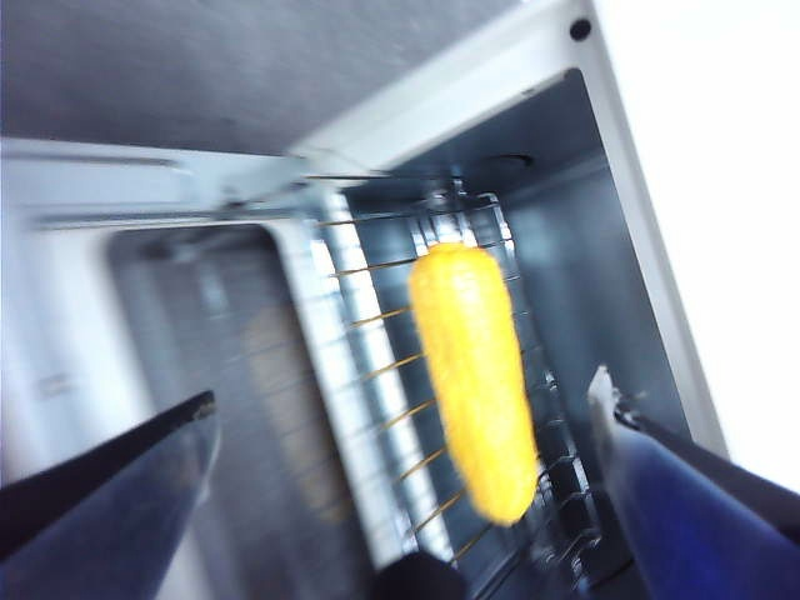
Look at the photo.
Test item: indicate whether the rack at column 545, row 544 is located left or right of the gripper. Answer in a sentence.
I'd say right.
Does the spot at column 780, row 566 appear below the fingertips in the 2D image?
Yes.
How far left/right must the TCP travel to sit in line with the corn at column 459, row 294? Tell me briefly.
About 2.3 centimetres to the right, I think.
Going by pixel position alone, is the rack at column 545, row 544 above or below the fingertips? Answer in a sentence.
The rack at column 545, row 544 appears below the fingertips in the picture.
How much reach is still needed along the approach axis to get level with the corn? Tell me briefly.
About 12.4 centimetres, forward only.
